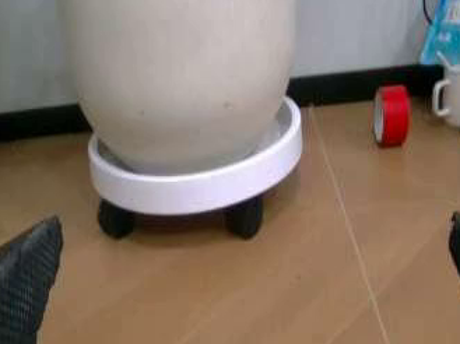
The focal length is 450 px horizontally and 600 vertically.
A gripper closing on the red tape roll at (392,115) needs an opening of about 0.069 m.
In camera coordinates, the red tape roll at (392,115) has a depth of 0.903 m.
